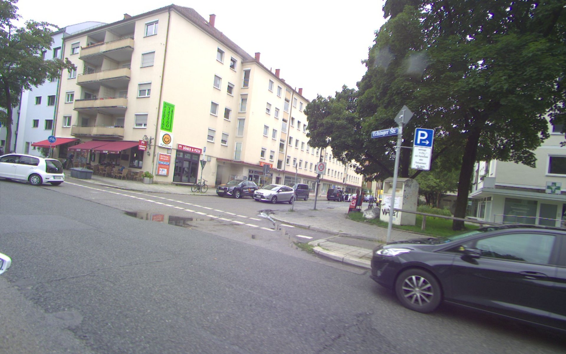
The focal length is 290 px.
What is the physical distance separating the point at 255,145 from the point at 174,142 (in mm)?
10229

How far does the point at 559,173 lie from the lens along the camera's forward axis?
2101 cm

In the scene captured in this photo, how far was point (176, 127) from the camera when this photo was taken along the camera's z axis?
26672mm

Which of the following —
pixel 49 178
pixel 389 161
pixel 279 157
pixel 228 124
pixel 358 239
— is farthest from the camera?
pixel 279 157

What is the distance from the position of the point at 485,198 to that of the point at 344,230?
23525mm

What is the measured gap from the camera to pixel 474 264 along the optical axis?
393cm

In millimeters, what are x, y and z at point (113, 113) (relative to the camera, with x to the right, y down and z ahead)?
(-17858, -7198, 30399)

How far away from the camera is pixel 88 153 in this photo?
3143 centimetres

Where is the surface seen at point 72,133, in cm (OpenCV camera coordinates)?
(-2339, -541, 3205)

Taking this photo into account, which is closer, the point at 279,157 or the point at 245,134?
the point at 245,134

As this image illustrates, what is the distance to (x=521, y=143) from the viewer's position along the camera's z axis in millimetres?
15599

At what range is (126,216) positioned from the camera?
933cm

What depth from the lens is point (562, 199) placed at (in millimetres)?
20159

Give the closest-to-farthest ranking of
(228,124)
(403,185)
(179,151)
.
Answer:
1. (403,185)
2. (179,151)
3. (228,124)

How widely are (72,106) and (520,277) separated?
41.1 meters

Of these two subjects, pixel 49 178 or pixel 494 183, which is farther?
pixel 494 183

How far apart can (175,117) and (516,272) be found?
27109 millimetres

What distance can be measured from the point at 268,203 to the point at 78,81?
87.2 ft

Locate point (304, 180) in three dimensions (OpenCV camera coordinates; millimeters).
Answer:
(3218, -752, 47367)

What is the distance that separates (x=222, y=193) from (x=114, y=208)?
11.8 meters

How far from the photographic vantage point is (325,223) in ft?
41.8

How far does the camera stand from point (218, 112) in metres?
31.2

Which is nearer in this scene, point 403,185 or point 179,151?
point 403,185
